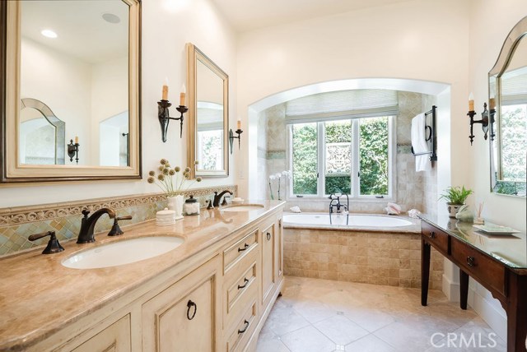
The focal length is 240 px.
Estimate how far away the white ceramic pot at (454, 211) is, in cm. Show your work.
Opposite edges: (446, 205), (464, 205)
Real size ≈ 15.0 cm
Size in pixels = 464 - 446 = 18 px
Distance = focal length · real size / size in pixels = 240 · 15.0 / 18 = 200.0 cm
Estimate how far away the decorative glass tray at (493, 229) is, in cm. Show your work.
Opposite edges: (477, 230), (520, 231)
Real size ≈ 26.0 cm
Size in pixels = √((520 - 477)² + (231 - 230)²) = 43 px
Distance = focal length · real size / size in pixels = 240 · 26.0 / 43 = 145.1 cm
